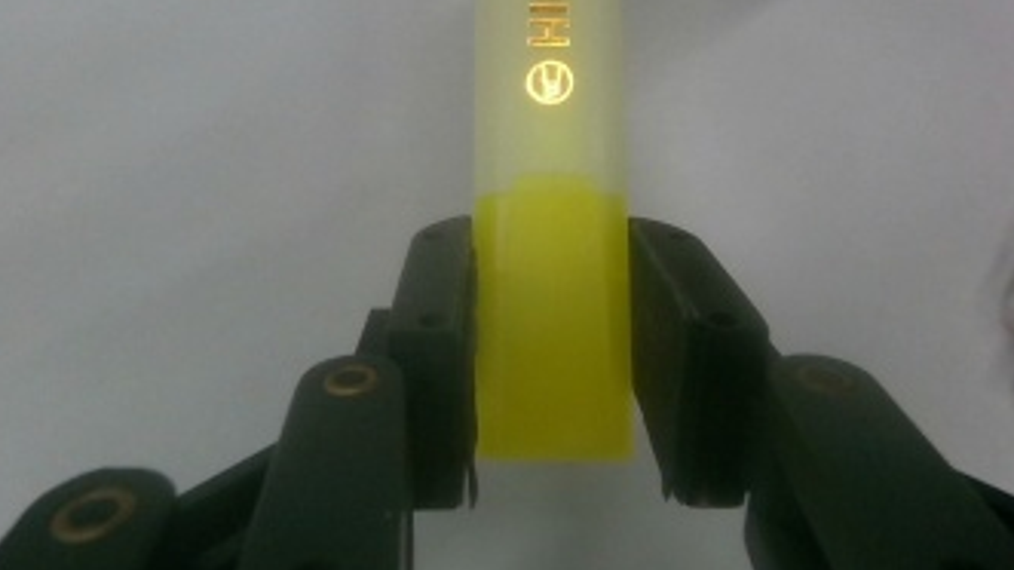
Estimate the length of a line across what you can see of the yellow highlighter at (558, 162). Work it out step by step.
Physical size ≈ 1.9 cm
Opposite edges: (476, 162), (623, 162)
Apparent size = 623 - 476 = 147 px
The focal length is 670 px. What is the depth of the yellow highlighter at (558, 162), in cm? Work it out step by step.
Distance from the camera = focal length * physical size / apparent size = 670 * 1.9 / 147 = 8.7 cm
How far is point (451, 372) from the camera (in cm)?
7.1
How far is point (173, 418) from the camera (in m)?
0.132
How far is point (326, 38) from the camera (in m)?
0.158
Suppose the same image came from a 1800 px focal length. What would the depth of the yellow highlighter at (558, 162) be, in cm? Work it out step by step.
Distance from the camera = focal length * physical size / apparent size = 1800 * 1.9 / 147 = 23.3 cm
